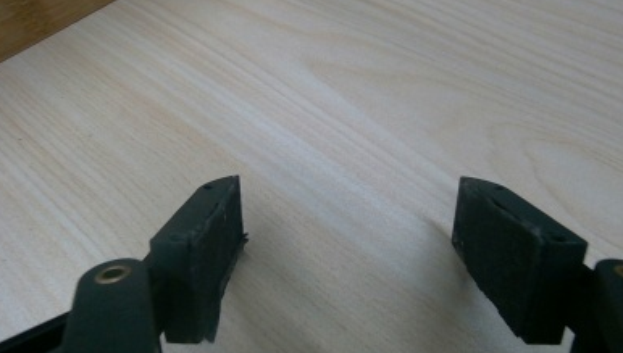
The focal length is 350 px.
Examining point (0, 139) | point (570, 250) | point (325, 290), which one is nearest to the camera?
point (570, 250)

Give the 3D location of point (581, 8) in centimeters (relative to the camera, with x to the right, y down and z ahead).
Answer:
(12.9, -8.0, 16.3)

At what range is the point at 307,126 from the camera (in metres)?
0.130

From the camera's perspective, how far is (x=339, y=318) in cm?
9.6

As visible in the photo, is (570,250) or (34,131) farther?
(34,131)

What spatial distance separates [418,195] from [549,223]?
5.0cm

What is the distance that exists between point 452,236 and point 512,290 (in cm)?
3.6

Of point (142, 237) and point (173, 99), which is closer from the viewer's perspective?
point (142, 237)

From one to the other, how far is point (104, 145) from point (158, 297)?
0.086 m

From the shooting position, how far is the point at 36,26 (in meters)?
0.153

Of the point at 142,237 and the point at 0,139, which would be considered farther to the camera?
the point at 0,139

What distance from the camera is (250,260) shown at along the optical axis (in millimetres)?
105

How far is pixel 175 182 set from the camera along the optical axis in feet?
0.390

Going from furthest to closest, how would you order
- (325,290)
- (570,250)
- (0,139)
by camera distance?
(0,139)
(325,290)
(570,250)

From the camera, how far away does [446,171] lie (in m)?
0.119

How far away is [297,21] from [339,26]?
2.0 cm

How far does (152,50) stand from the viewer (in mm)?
153

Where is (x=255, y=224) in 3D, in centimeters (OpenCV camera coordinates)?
(-1.7, 1.5, 11.0)

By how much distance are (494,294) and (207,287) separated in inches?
2.37

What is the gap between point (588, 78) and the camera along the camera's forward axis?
14.0 cm

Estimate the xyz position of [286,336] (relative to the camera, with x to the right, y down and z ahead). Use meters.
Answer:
(-0.007, 0.043, 0.094)

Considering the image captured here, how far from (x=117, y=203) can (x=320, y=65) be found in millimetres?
93

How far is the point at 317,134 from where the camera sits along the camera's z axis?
12.8 cm
